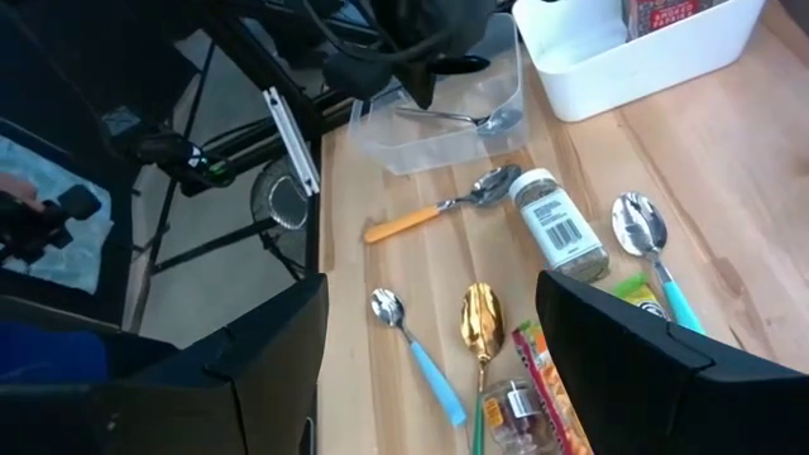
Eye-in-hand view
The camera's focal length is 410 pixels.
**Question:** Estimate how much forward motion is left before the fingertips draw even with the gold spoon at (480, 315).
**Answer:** I'd say 20.8 centimetres.

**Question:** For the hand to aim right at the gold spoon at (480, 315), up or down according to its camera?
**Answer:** In the picture, down.

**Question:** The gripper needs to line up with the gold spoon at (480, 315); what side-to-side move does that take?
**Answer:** From here, 5.7 centimetres to the right.

